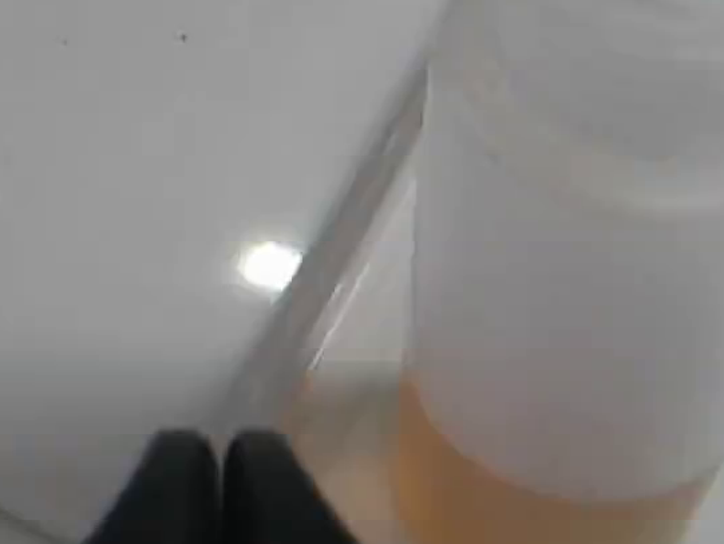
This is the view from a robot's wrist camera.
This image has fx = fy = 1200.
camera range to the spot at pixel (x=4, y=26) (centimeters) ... 41.2
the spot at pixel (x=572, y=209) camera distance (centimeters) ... 18.5
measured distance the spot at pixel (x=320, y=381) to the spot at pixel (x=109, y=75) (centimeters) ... 14.1
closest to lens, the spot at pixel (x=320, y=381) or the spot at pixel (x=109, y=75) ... spot at pixel (x=320, y=381)
